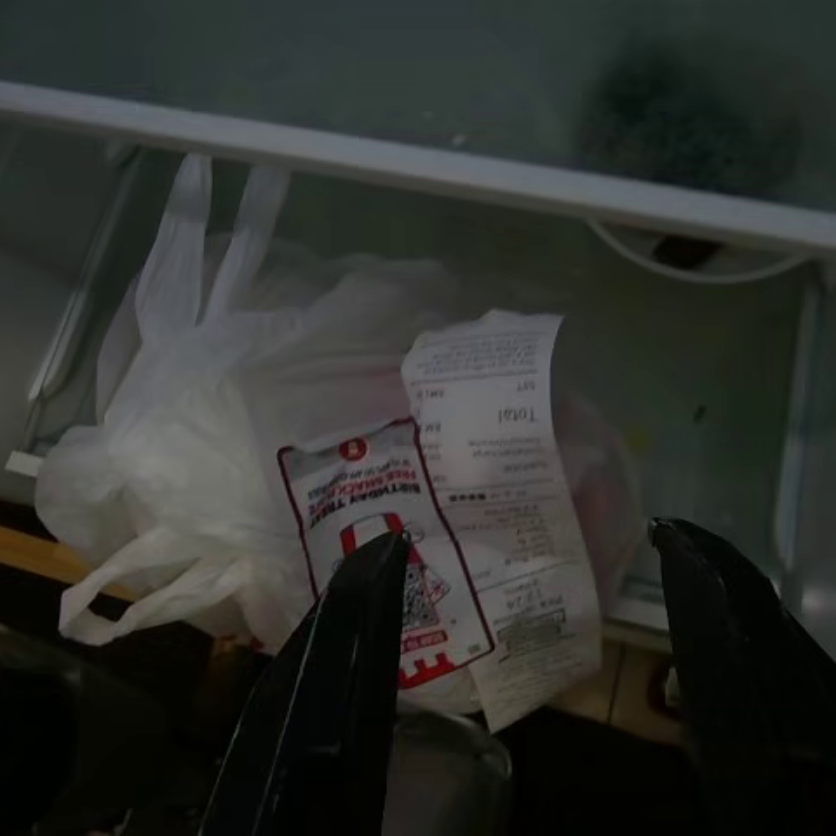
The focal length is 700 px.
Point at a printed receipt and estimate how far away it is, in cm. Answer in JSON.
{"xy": [476, 375], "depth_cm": 26.2}
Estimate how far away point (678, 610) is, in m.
0.10
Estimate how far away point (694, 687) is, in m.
0.09
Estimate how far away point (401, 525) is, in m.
0.27
